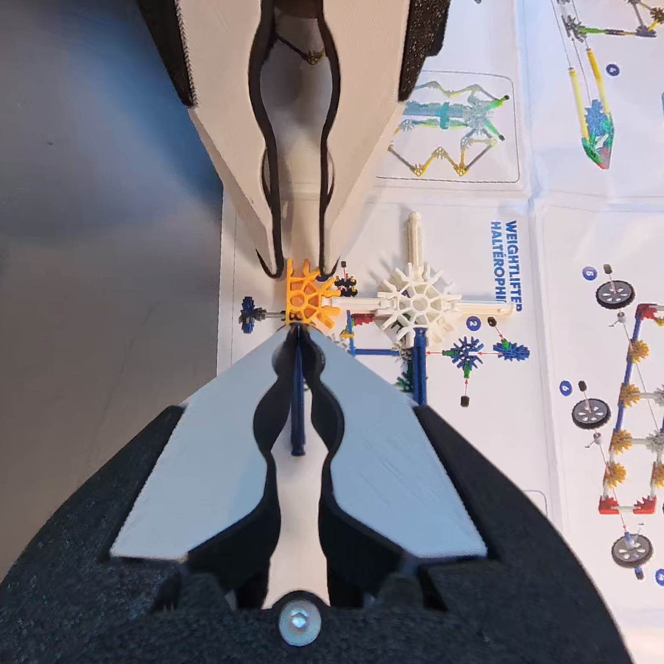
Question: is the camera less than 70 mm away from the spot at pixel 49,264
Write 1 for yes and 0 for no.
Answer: 0

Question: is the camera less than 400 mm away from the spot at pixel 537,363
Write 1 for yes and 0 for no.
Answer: 1

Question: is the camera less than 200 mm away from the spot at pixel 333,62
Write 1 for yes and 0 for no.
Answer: 1

